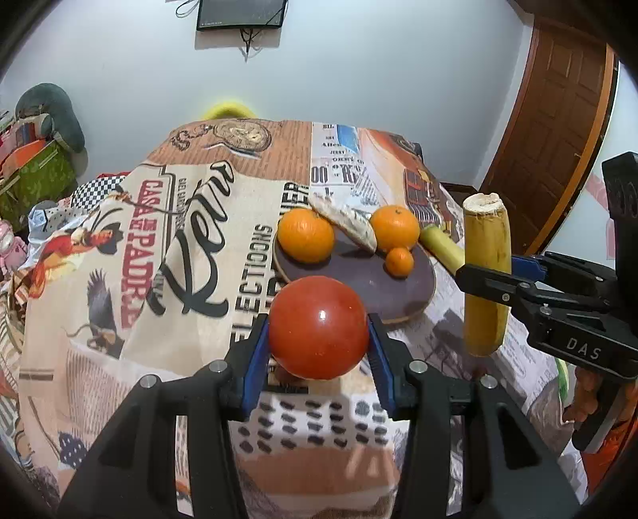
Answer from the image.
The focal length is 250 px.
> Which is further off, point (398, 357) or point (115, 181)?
point (115, 181)
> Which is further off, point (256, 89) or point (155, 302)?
point (256, 89)
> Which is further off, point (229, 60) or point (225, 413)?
point (229, 60)
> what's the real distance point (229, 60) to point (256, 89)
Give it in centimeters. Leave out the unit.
22.3
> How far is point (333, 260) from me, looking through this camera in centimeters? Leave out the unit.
28.6
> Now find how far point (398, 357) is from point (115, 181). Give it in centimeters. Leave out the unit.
81.8
